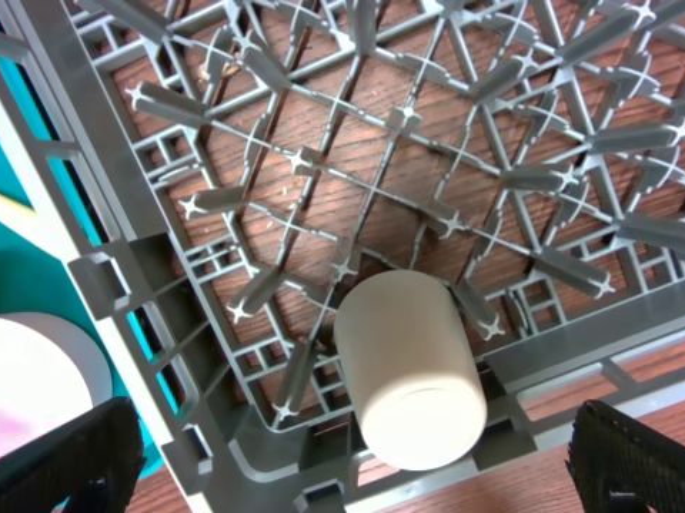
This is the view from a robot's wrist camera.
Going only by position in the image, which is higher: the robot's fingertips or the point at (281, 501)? The robot's fingertips
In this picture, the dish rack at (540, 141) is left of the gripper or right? Right
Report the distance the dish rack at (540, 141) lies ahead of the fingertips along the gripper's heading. 8.4 inches
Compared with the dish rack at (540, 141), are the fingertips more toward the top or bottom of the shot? Bottom
